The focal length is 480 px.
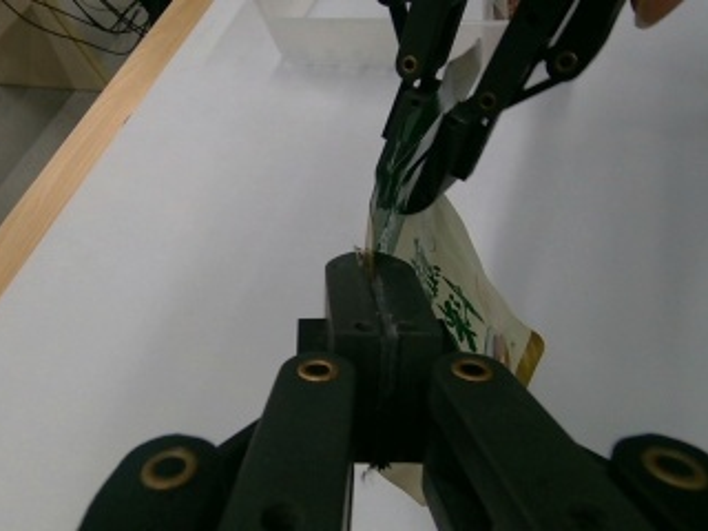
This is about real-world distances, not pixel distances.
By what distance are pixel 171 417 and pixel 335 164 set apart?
0.669ft

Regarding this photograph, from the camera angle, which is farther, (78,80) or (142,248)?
(78,80)

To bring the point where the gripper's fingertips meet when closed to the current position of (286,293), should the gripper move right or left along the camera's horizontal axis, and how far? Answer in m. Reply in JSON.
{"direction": "left", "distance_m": 0.044}

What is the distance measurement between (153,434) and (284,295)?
0.374ft

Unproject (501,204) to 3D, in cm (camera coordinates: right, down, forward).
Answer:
(9.1, -3.8, 30.9)

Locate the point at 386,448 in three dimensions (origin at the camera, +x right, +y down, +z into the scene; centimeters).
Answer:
(0.5, 3.1, 8.3)

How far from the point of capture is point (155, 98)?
438 millimetres

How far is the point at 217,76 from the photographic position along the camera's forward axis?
43.5 centimetres

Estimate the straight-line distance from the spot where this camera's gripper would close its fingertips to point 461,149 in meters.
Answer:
0.069

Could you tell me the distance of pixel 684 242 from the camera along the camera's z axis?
0.901 feet

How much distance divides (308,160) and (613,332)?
0.746ft

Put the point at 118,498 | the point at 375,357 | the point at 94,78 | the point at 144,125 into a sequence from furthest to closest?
the point at 94,78 > the point at 144,125 > the point at 375,357 > the point at 118,498

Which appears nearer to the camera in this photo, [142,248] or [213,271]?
[213,271]

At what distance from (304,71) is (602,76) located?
0.229m

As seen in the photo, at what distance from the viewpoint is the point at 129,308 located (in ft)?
1.062

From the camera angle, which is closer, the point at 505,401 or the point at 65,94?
the point at 505,401

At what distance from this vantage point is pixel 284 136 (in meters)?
0.379

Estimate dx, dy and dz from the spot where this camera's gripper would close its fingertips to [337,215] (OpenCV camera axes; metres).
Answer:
(-0.012, -0.041, 0.216)

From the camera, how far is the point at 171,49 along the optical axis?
20.15 inches

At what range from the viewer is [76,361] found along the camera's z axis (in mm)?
310

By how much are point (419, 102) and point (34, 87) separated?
2016 millimetres

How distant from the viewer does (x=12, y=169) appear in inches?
56.50

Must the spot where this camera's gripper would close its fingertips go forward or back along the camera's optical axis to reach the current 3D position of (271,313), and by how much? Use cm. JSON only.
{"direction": "forward", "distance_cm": 18.7}

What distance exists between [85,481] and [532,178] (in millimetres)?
329

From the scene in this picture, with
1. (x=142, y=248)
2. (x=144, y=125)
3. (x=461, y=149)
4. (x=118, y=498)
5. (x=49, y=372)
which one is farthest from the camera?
(x=144, y=125)

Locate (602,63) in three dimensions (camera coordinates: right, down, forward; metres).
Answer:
(0.174, -0.143, 0.351)

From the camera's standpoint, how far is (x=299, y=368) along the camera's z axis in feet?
0.239
